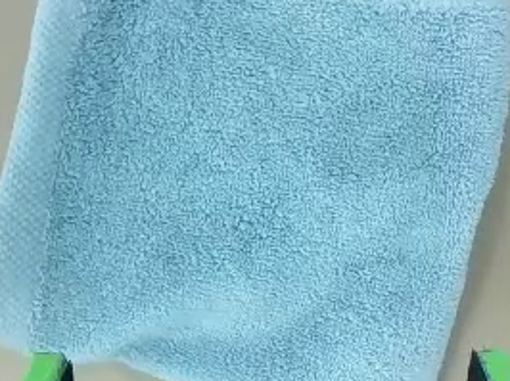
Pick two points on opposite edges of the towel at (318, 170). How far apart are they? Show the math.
Actual span ~ 16.5 cm
Opposite edges: (18, 108), (481, 205)
Span in the image = sqrt((481 - 18)**2 + (205 - 108)**2) = 473 px
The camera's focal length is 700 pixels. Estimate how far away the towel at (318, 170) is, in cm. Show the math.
Depth = focal length * actual span / span in the image = 700 * 16.5 / 473 = 24.4 cm
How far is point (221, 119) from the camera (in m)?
0.24
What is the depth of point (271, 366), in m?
0.24
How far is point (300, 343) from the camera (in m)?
0.24
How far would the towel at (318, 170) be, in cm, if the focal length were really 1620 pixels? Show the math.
Depth = focal length * actual span / span in the image = 1620 * 16.5 / 473 = 56.5 cm
